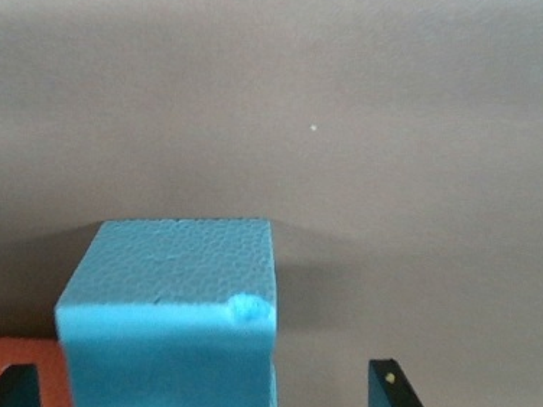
### lateral/vertical alignment correction for the light blue block at (166, 351)
(Unit: inches)
Left 0.3 inches, then up 0.6 inches.

